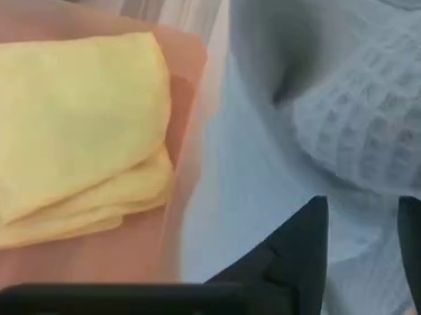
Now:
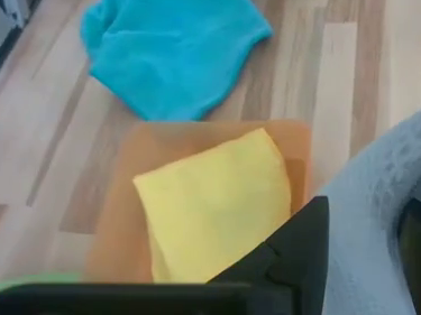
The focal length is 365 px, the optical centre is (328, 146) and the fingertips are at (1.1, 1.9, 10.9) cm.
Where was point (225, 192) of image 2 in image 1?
[84, 95]
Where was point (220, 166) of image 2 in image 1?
[85, 63]
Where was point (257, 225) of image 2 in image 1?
[124, 145]
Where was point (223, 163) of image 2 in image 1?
[90, 60]
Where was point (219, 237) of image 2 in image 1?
[69, 147]
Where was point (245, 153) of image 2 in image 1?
[121, 55]
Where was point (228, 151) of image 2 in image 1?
[98, 48]
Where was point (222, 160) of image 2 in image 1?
[89, 57]
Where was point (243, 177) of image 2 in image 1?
[113, 84]
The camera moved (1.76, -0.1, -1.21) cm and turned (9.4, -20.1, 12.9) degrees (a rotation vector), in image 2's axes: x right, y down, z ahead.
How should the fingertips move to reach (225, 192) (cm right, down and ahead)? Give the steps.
Same point in image 1: (84, 95)
Lens distortion: small, but there's too little parallax to triangulate reliably
Estimated depth ≈ 34.1 cm
Right of the camera = (x − centre x) × depth ÷ focal length = (225 − 328) × 34.1 ÷ 365 = -9.6 cm
Down from the camera = (y − centre y) × depth ÷ focal length = (192 − 146) × 34.1 ÷ 365 = 4.3 cm
Offset = (right, down, depth) − fingertips = (-9.6, 4.3, 34.1) − (1.1, 1.9, 10.9) = (-10.7, 2.4, 23.2) cm
Between the fingers? no
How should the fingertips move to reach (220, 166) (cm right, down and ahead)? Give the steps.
Same point in image 1: (85, 63)
Lens distortion: small, but there's too little parallax to triangulate reliably
Estimated depth ≈ 35.0 cm
Right of the camera = (x − centre x) × depth ÷ focal length = (220 − 328) × 35.0 ÷ 365 = -10.4 cm
Down from the camera = (y − centre y) × depth ÷ focal length = (166 − 146) × 35.0 ÷ 365 = 1.9 cm
Offset = (right, down, depth) − fingertips = (-10.4, 1.9, 35.0) − (1.1, 1.9, 10.9) = (-11.5, 0.0, 24.1) cm
Between the fingers? no
